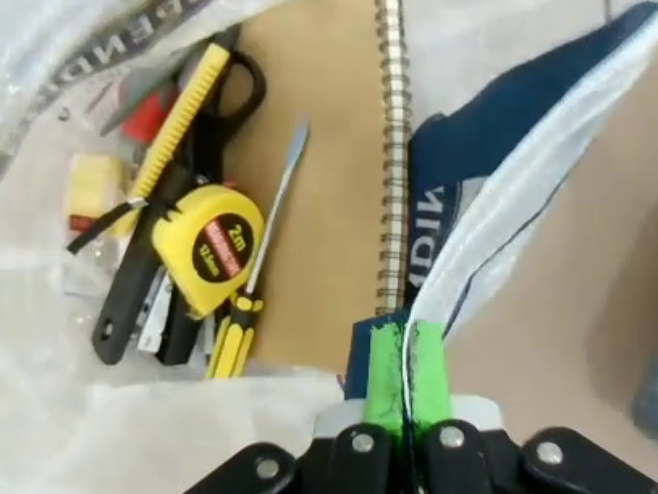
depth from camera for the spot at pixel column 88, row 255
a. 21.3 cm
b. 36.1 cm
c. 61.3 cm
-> b.
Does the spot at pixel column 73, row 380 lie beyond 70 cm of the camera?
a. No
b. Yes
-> a.
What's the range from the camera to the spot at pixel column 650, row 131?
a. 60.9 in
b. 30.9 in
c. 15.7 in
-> c.
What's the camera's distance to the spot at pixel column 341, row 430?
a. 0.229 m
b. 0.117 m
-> b.
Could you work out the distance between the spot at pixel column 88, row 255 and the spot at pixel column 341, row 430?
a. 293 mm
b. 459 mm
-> a.
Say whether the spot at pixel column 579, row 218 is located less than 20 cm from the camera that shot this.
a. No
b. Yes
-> a.
